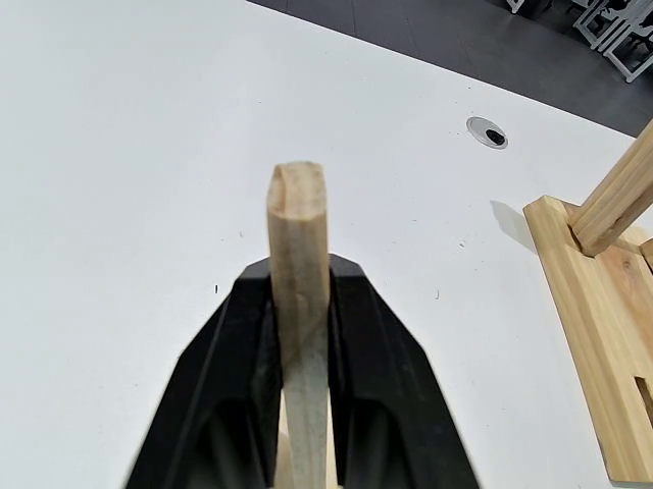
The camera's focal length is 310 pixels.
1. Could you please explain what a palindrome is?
A palindrome is a word or phrase that reads the same forwards and backwards, such as "level".
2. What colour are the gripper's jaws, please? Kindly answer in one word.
Black
3. Roughly how far is the surface at <455, 288> from the bar @ <301, 305> in the actual scene?
22.2 cm.
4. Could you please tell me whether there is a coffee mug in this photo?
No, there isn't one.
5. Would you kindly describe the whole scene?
A dark gripper holds a pale wooden piece with a rounded end above a white surface. On the right, a wooden frame or board has another wooden piece standing in it. Beyond the surface there is a dark floor, with parts of some light-framed furniture in the top right corner.
6. The surface at <455, 288> vs the surface at <193, 289>: how much deeper into the scene is the first?
6.1 cm.
